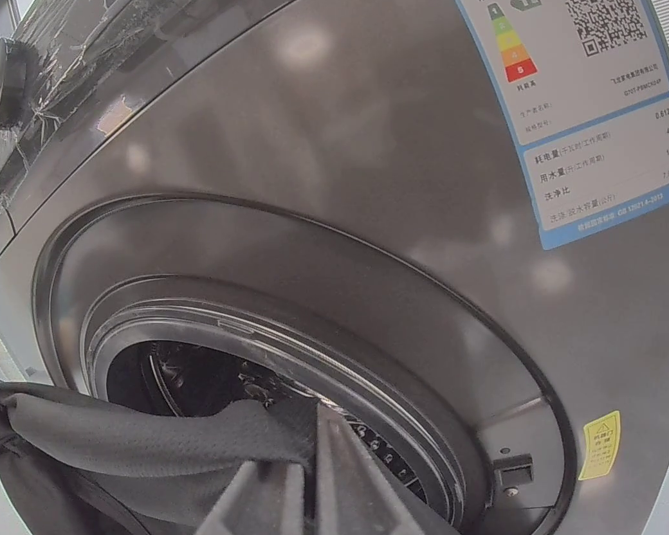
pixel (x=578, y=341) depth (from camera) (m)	0.122
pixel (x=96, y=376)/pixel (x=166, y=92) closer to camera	pixel (x=166, y=92)
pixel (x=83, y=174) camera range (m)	0.146
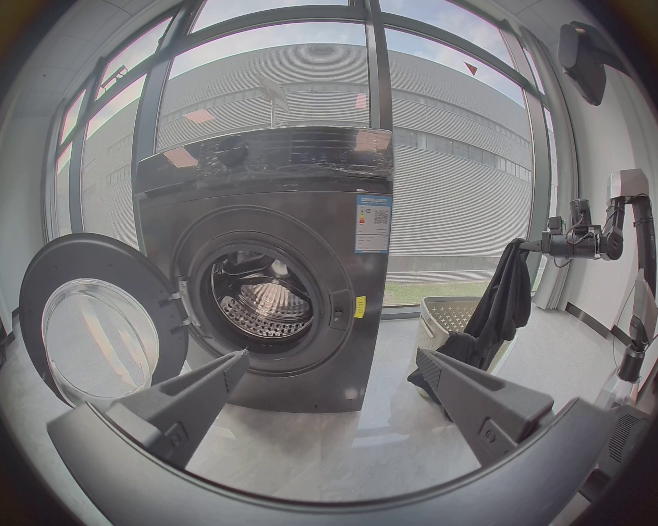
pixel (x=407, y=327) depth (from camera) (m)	1.026
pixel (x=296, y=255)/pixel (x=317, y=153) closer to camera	pixel (x=317, y=153)
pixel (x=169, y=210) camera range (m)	0.301
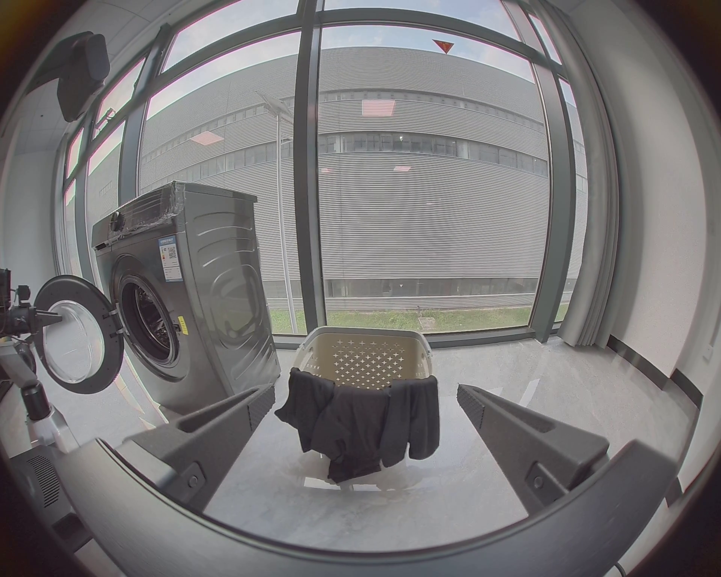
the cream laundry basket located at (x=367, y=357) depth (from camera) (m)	0.698
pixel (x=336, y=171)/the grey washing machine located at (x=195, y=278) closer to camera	grey washing machine located at (x=195, y=278)
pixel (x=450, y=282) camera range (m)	1.058
